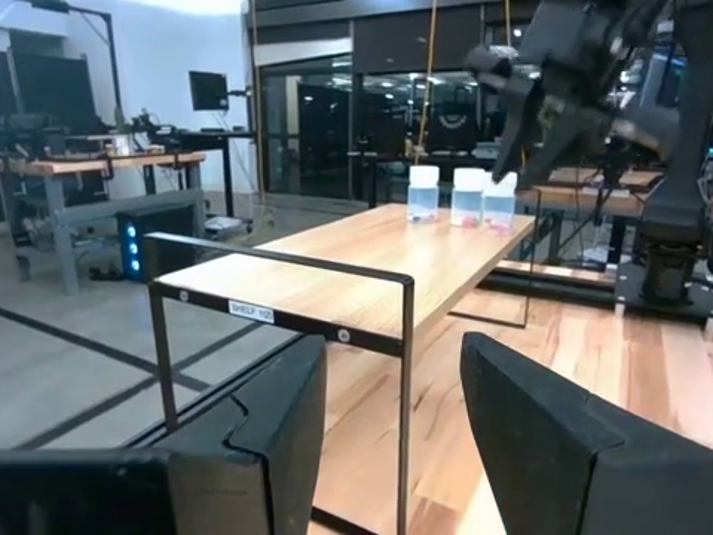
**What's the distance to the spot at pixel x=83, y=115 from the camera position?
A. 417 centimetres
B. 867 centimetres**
A. 417 centimetres

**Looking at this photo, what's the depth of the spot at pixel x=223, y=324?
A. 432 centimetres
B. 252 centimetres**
B. 252 centimetres

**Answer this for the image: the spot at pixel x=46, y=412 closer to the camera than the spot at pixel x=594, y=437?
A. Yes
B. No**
B. No

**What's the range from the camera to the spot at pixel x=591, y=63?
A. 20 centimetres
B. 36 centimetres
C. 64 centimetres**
B. 36 centimetres

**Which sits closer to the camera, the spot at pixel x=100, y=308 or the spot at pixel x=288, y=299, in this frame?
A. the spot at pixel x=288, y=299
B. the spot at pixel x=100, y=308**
A. the spot at pixel x=288, y=299

